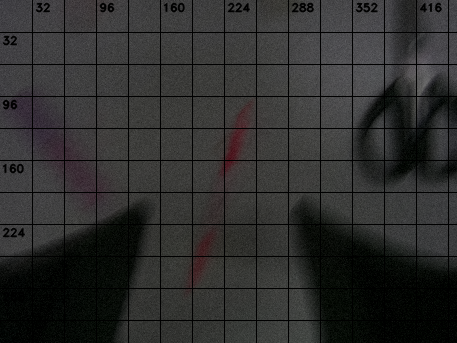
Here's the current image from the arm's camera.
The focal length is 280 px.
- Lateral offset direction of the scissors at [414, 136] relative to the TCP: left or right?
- Right
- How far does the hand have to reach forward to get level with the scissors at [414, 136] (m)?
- 0.048 m
